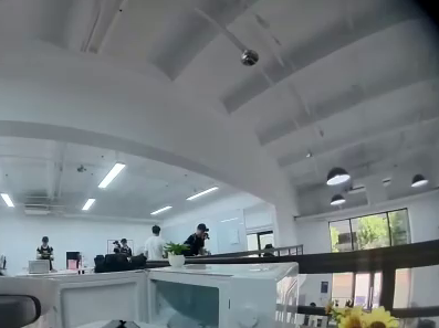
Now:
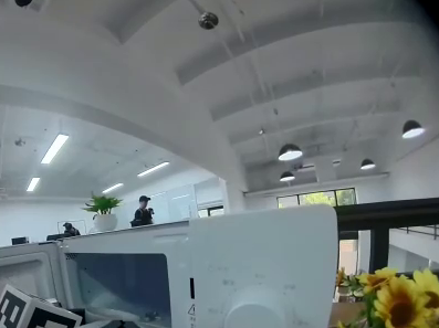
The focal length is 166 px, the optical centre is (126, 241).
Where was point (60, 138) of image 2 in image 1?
[117, 167]
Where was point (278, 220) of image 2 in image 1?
[257, 282]
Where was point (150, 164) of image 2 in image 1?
[200, 188]
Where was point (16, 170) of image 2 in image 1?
[74, 191]
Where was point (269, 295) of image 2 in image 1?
[253, 306]
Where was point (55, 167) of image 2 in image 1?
[110, 190]
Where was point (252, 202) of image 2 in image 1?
[304, 227]
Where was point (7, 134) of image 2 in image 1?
[68, 160]
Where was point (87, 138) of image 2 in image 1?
[140, 164]
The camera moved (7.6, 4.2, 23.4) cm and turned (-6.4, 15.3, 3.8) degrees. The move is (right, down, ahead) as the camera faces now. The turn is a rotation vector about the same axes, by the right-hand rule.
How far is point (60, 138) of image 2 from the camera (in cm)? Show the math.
Match in image 1: (117, 167)
Lens distortion: too large to triangulate
Depth ≈ 255.3 cm
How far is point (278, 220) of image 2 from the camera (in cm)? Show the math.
Match in image 1: (257, 282)
Lens distortion: too large to triangulate
Depth ≈ 7.6 cm
